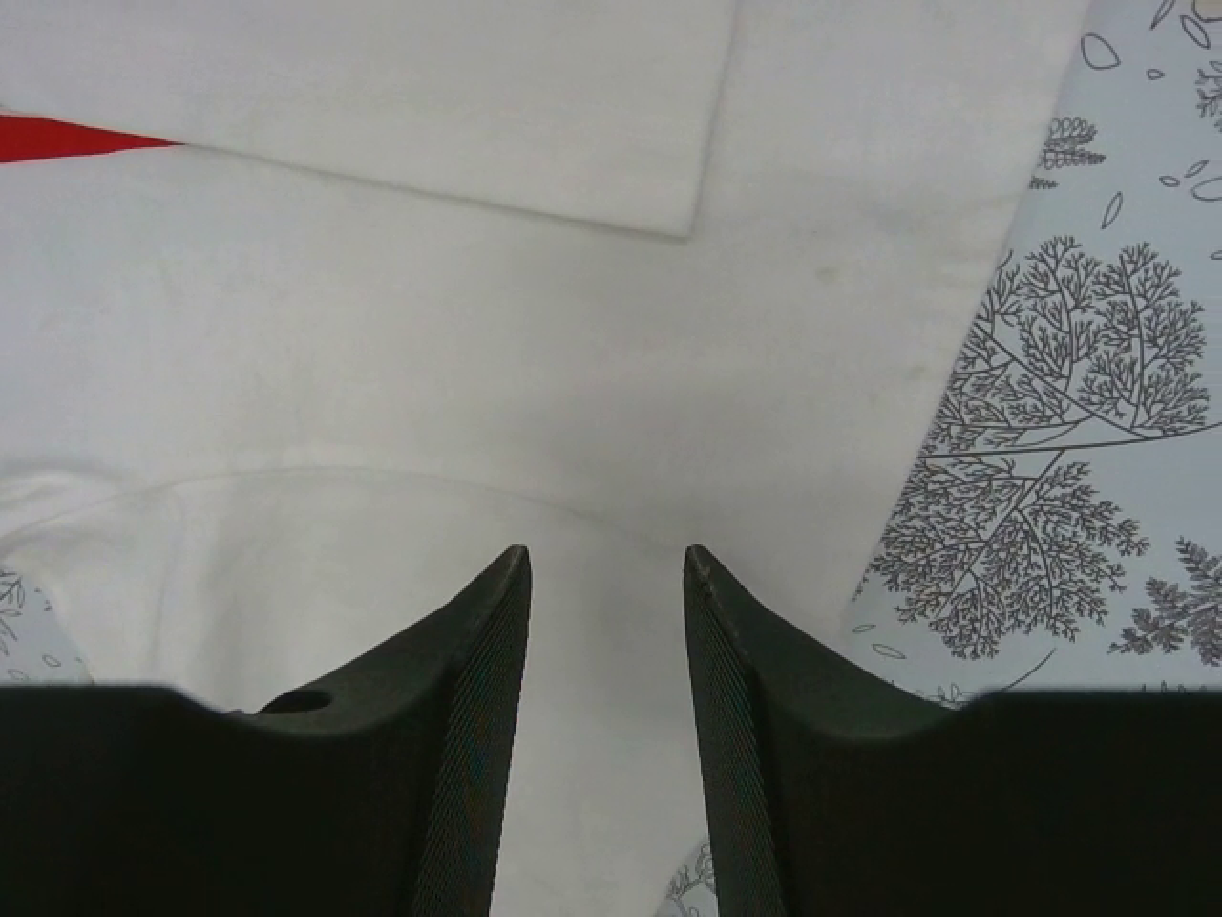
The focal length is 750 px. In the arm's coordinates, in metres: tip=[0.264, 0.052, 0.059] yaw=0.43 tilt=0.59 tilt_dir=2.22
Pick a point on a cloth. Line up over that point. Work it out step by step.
Cloth: pixel (554, 106)
Spot straight below the gripper: (634, 487)
Gap right in the image ≈ -0.019 m
Gap up in the image ≈ 0.090 m
Image right, in the arm's axes = (cos(yaw), sin(yaw)) = (cos(0.43), sin(0.43)) = (0.909, 0.417)
Image up, in the arm's axes = (-sin(yaw), cos(yaw)) = (-0.417, 0.909)
Move = gap right × image right + gap up × image up = -0.019 × (0.909, 0.417) + 0.090 × (-0.417, 0.909) = (-0.055, 0.074) m
New position = tip + move = (0.264, 0.052) + (-0.055, 0.074) = (0.209, 0.126) m
Length of the move = √((-0.055)² + 0.074²) = 0.092 m
Lined up before the move (within 0.02 m)? 0.092 ≥ 0.02, so no
